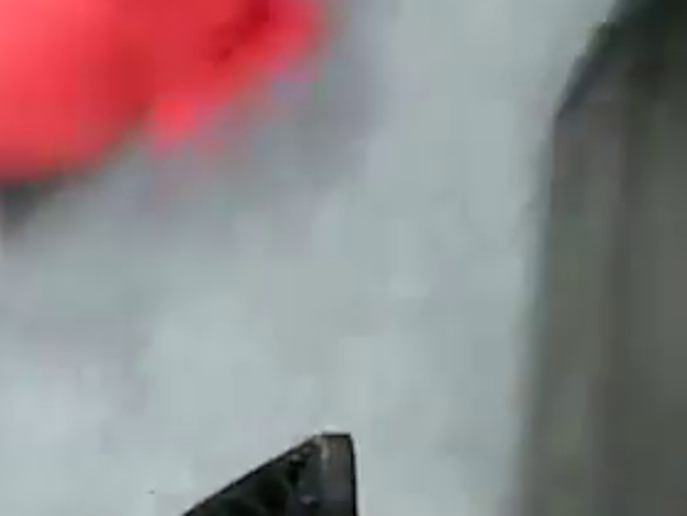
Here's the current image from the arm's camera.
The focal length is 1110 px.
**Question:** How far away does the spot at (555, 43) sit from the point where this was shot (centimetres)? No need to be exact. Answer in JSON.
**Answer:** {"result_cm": 23}

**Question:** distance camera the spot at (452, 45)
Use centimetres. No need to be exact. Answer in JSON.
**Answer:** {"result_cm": 22}

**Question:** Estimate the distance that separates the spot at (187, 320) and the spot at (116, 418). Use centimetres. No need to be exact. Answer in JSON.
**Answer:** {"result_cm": 3}

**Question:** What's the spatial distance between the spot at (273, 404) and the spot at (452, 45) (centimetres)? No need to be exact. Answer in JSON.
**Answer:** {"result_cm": 9}

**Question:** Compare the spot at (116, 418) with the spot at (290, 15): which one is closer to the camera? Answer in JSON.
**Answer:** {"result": "spot at (290, 15)"}

